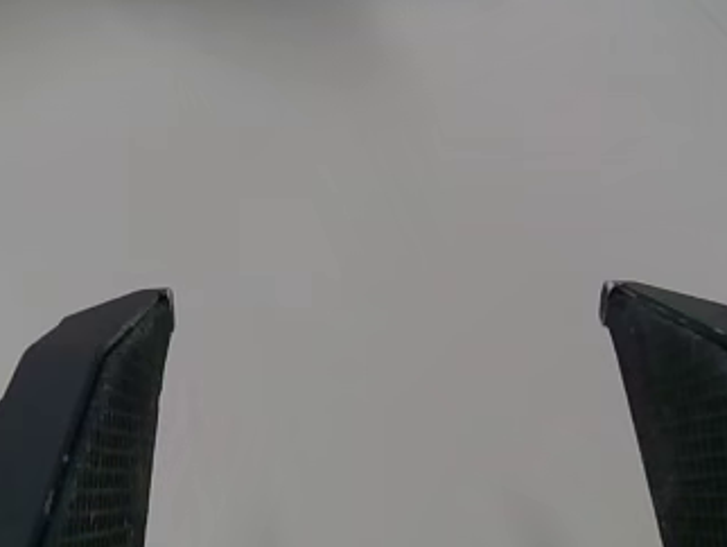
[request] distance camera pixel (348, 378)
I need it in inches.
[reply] Depth: 9.0 inches.
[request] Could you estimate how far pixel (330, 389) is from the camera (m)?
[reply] Maybe 0.227 meters.
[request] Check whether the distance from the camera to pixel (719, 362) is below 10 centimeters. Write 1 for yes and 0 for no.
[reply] 1
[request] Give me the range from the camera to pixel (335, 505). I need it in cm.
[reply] Around 20.8 centimeters.
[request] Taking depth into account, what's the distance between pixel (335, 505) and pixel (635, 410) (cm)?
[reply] About 12.0 centimeters, straight-line.
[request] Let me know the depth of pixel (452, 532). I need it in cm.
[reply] 20.6 centimeters.
